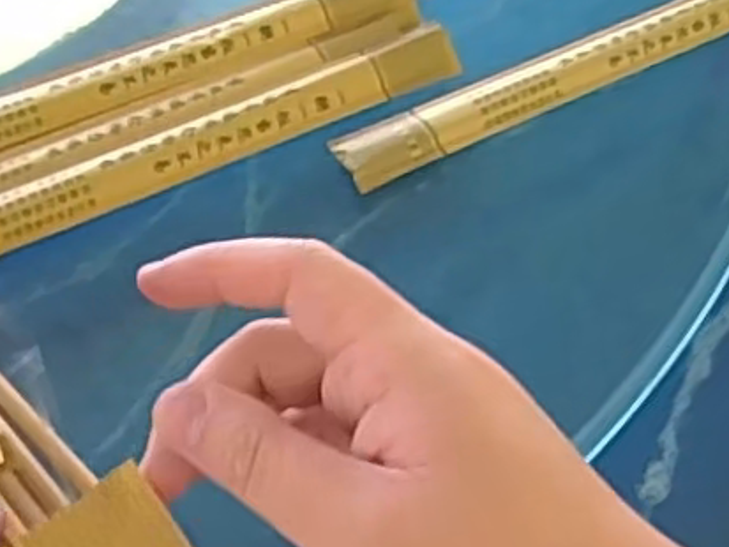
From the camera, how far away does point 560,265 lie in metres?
0.436

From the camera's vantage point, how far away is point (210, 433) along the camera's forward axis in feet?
0.865

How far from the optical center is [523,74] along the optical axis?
46.9 cm

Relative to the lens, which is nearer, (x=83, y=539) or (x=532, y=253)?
(x=83, y=539)

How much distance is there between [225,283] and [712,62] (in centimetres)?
29.3

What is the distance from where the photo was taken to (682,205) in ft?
1.435

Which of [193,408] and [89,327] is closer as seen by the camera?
[193,408]

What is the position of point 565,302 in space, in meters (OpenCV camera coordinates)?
(0.076, 0.011, 0.422)

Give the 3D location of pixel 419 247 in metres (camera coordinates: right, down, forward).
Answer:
(0.022, -0.010, 0.455)

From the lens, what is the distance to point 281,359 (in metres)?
0.283

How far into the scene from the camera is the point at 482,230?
45.8 centimetres

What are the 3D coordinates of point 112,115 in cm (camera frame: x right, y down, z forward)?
(-10.3, -6.4, 44.9)

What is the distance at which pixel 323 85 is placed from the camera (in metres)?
0.462

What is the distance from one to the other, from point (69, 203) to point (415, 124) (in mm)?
140

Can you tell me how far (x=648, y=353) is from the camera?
392 mm

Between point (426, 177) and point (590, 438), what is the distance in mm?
152

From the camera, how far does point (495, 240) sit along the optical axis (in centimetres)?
45.3

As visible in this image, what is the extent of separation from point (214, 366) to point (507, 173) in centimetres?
22.3

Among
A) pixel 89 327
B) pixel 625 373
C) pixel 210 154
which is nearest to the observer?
pixel 625 373

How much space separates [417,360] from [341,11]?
269mm

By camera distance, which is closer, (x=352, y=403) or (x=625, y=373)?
(x=352, y=403)

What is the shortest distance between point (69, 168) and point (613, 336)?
0.216 metres

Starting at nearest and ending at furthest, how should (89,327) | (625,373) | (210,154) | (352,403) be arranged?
(352,403)
(625,373)
(210,154)
(89,327)
